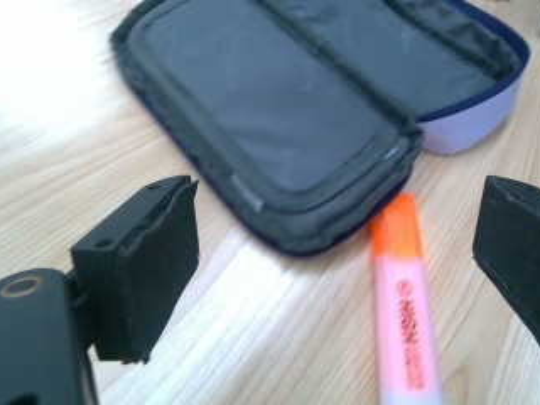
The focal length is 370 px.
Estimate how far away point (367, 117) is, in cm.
20.3
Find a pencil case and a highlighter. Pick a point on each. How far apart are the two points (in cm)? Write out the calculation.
Pencil case: at (282, 100), depth ≈ 21.3 cm
Highlighter: at (404, 328), depth ≈ 15.9 cm
Difference in the image plane ≈ 12.8 cm
Depth difference = 21.3 - 15.9 = 5.4 cm
Straight-line distance = √(difference in the image plane² + depth difference²) = √(12.8² + 5.4²) = 13.9 cm
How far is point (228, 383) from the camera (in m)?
0.153
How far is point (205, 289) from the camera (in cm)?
17.4
